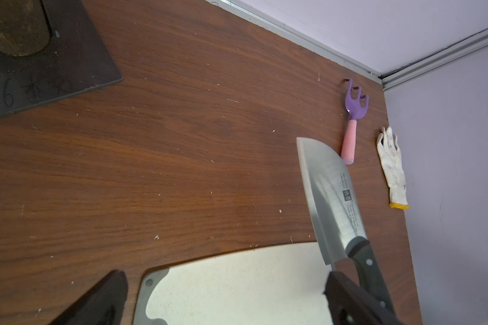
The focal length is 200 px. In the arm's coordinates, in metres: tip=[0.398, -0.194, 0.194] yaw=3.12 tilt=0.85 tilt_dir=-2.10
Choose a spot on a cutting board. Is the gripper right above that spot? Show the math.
Cutting board: pixel (260, 286)
Going straight down, the gripper lands at: (156, 235)
Gap right in the picture ≈ 0.152 m
Gap up in the picture ≈ -0.075 m
Picture right, in the arm's axes = (cos(yaw), sin(yaw)) = (cos(3.12), sin(3.12)) = (-1.000, 0.022)
Picture up, in the arm's axes = (-sin(yaw), cos(yaw)) = (-0.022, -1.000)
Move = gap right · picture right + gap up · picture up = 0.152 · (-1.000, 0.022) + (-0.075) · (-0.022, -1.000) = (-0.150, 0.078) m
Goal = tip + move = (0.398, -0.194) + (-0.150, 0.078) = (0.248, -0.116) m
Distance to move = √((-0.150)² + 0.078²) = 0.169 m
Lined up (within 0.02 m)? 0.169 ≥ 0.02, so no
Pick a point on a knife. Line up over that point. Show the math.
Knife: pixel (333, 207)
Going straight down, the gripper lands at: (156, 235)
Gap right in the picture ≈ 0.198 m
Gap up in the picture ≈ 0.028 m
Picture right, in the arm's axes = (cos(yaw), sin(yaw)) = (cos(3.12), sin(3.12)) = (-1.000, 0.022)
Picture up, in the arm's axes = (-sin(yaw), cos(yaw)) = (-0.022, -1.000)
Move = gap right · picture right + gap up · picture up = 0.198 · (-1.000, 0.022) + 0.028 · (-0.022, -1.000) = (-0.199, -0.024) m
Goal = tip + move = (0.398, -0.194) + (-0.199, -0.024) = (0.199, -0.218) m
Distance to move = √((-0.199)² + (-0.024)²) = 0.200 m
Lined up to begin with (within 0.02 m)? 0.200 ≥ 0.02, so no
